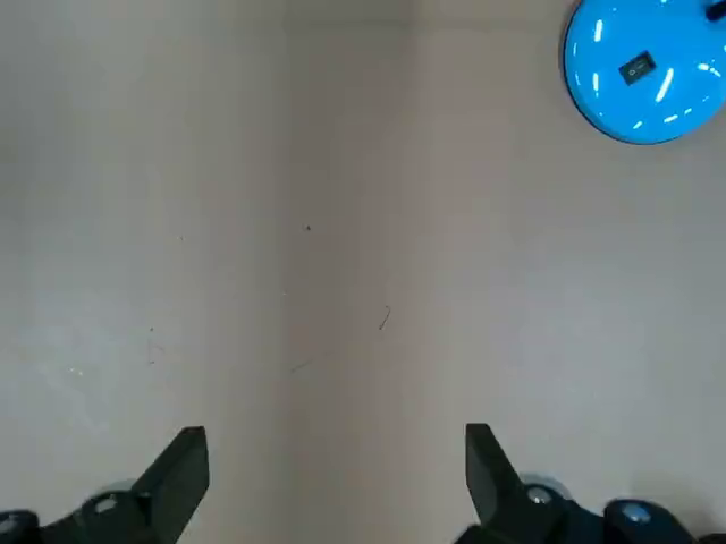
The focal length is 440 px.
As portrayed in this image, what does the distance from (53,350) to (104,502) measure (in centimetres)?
32.8

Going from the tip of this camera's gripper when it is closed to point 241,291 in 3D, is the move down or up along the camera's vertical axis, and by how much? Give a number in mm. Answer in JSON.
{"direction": "up", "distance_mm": 40}

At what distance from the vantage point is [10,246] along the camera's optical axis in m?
0.347

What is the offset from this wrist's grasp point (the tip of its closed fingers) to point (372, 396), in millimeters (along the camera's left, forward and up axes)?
(-15, 213, -48)

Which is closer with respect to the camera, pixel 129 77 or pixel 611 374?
pixel 129 77

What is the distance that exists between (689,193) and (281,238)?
13.23 inches

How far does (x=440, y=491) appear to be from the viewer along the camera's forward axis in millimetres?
379

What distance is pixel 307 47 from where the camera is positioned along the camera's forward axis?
33.8 centimetres

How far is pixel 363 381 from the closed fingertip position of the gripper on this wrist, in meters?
0.214

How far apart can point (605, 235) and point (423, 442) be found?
0.757ft

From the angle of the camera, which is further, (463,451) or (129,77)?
(463,451)

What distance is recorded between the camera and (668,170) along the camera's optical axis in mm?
356

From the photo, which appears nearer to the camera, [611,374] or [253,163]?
[253,163]

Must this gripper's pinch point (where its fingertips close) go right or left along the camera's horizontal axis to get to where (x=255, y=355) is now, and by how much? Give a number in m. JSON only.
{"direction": "left", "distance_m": 0.081}

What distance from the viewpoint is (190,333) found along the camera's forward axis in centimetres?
35.8

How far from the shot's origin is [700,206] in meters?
0.360

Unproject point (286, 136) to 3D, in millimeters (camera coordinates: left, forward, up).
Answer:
(61, 344, 108)

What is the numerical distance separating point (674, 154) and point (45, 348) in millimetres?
537

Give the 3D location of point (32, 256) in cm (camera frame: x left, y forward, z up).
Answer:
(26.6, 34.8, 1.4)

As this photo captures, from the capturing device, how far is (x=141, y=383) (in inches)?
14.24

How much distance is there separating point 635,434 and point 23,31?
0.593 metres

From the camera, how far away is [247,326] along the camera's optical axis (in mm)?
359

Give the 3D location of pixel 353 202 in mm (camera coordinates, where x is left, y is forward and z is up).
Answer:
(9, 351, 57)

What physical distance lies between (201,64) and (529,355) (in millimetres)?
353

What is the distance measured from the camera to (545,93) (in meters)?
0.347
